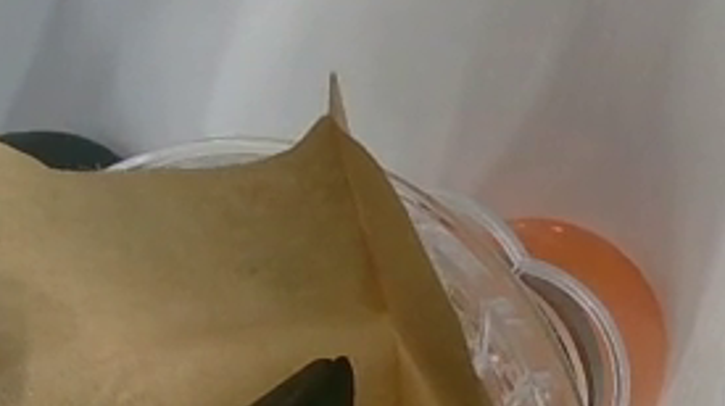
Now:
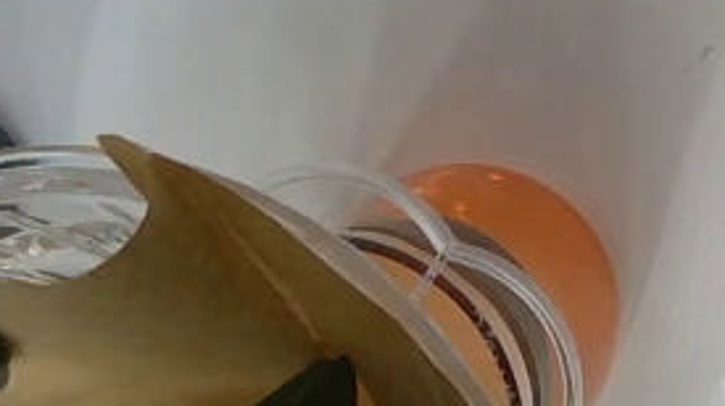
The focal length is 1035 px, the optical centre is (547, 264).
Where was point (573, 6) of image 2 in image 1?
[635, 72]
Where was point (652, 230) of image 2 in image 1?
[704, 271]
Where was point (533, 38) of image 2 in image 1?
[599, 99]
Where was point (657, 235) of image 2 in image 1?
[709, 275]
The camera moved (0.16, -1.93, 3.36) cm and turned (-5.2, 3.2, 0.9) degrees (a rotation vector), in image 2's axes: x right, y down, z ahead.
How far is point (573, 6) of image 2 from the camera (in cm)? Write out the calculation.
Match in image 1: (635, 72)
Lens distortion: small
Without the rotation = (635, 72) rotated by (5.2, -3.2, -0.9) degrees = (574, -27)
Disparity in y = -27 - 6 = -33 px
Pixels from centre = -27 - 264 = -291 px
Depth = (focal length * move down - pixels from centre * move ahead) / disparity = (1035 * (-1.93) - (-291) * 3.36) / (-33) = (-1997.55 - (-977.76)) / (-33) = -1019.79 / (-33) = 30.9 cm
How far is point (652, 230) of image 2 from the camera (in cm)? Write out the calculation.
Match in image 1: (704, 271)
Lens distortion: small
Without the rotation = (704, 271) rotated by (5.2, -3.2, -0.9) degrees = (645, 175)
Disparity in y = 175 - 230 = -55 px
Pixels from centre = 175 - 264 = -89 px
Depth = (focal length * move down - pixels from centre * move ahead) / disparity = (1035 * (-1.93) - (-89) * 3.36) / (-55) = (-1997.55 - (-299.04)) / (-55) = -1698.51 / (-55) = 30.9 cm
